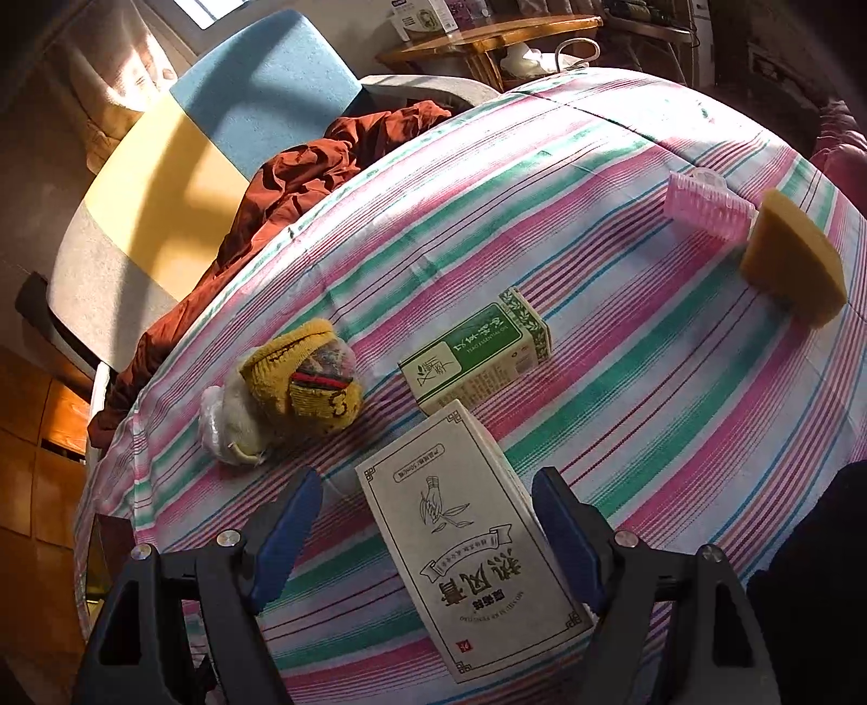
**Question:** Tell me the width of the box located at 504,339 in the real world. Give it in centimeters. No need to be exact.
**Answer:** 4 cm

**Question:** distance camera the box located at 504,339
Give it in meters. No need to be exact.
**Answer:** 0.15 m

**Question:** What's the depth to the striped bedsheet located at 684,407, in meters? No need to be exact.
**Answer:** 0.13 m

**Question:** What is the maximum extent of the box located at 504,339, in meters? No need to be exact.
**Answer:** 0.07 m

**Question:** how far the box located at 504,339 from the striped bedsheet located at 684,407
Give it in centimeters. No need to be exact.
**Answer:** 10 cm

